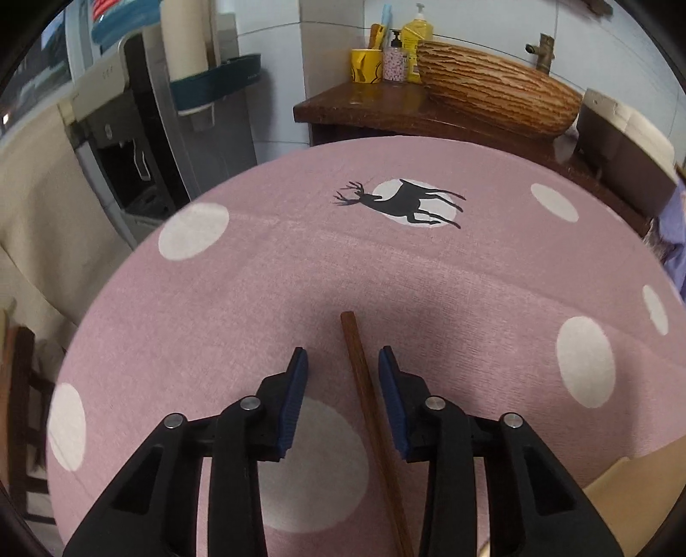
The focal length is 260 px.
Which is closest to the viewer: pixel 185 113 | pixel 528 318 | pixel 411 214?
pixel 528 318

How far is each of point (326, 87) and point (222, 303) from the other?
23.95 inches

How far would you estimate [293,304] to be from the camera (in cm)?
15.4

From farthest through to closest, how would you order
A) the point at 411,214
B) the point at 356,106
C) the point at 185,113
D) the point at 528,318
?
1. the point at 356,106
2. the point at 185,113
3. the point at 411,214
4. the point at 528,318

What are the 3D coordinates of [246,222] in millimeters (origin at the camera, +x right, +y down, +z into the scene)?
(-79, -53, 201)

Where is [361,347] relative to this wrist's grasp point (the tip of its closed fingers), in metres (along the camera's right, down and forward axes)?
(0.010, -0.003, 0.005)

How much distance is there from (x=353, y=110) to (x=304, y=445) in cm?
49.0

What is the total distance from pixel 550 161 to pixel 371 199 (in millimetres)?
379

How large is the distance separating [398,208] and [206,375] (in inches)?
7.24

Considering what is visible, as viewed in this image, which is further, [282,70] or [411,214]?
[282,70]

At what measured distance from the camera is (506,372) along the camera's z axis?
0.405 ft

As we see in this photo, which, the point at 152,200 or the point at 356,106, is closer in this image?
the point at 356,106

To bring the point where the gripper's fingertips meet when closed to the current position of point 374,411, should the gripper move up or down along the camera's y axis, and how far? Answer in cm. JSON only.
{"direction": "down", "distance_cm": 2.5}

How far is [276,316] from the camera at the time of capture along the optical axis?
0.490 feet

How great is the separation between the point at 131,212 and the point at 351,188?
656 millimetres

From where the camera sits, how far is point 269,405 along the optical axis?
0.075 metres

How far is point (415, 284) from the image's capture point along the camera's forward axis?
6.32 inches

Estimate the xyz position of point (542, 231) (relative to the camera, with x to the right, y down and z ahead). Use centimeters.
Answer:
(19.0, -5.4, 19.4)

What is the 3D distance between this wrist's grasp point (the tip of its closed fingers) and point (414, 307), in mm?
52

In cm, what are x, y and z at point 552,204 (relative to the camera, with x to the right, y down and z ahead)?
(24.5, -9.7, 22.4)

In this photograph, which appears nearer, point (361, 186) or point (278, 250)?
point (278, 250)

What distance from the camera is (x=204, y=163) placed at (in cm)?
46.0

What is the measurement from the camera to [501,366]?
126 millimetres

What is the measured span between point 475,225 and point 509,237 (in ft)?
0.109

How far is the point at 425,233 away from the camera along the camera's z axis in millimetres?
188

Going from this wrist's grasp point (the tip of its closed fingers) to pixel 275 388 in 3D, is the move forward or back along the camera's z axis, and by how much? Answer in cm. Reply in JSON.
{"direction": "back", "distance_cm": 4.6}

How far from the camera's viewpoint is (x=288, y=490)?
93 millimetres
